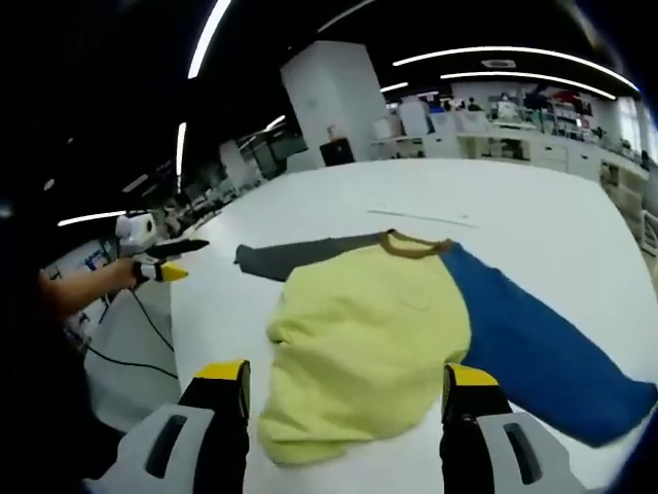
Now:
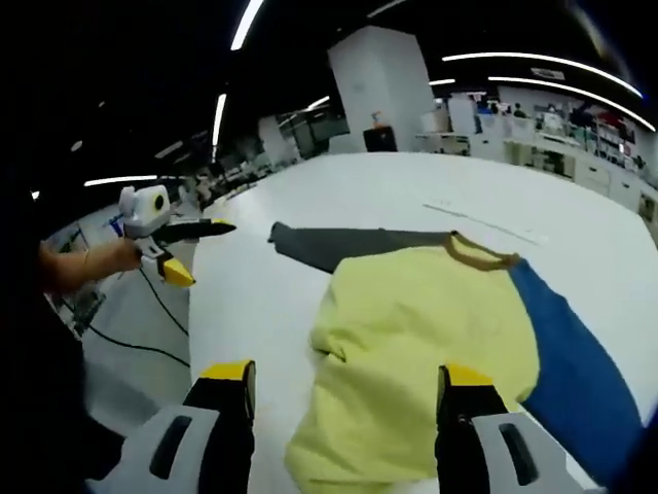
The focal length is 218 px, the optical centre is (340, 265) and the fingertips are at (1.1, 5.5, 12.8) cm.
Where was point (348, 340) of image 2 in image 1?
[295, 330]
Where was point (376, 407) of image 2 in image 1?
[322, 379]
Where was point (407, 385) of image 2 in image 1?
[348, 360]
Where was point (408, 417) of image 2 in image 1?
[351, 386]
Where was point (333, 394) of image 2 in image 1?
[285, 371]
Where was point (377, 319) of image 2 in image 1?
[320, 312]
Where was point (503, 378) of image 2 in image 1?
[434, 346]
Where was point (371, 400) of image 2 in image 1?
[318, 375]
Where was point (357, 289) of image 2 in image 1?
[304, 291]
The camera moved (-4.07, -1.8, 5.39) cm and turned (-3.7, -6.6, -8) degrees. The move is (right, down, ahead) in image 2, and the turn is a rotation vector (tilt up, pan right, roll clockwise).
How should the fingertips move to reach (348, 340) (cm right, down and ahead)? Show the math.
In image 1: (295, 330)
Lens distortion: too large to triangulate
Estimated depth ≈ 19.4 cm
Right of the camera ≈ 0.7 cm
Down from the camera ≈ 7.0 cm
Offset = (right, down, depth) - fingertips = (0.7, 7.0, 19.4) - (1.1, 5.5, 12.8) = (-0.4, 1.5, 6.6) cm
If I closed now, would that point be between the fingertips? no
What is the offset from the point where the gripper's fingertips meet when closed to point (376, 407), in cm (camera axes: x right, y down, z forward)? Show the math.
In image 1: (322, 379)
Lens distortion: too large to triangulate
Estimated depth ≈ 14.2 cm
Right of the camera ≈ 2.8 cm
Down from the camera ≈ 11.0 cm
Offset = (right, down, depth) - fingertips = (2.8, 11.0, 14.2) - (1.1, 5.5, 12.8) = (1.7, 5.5, 1.4) cm
If I closed now, would that point be between the fingertips? no
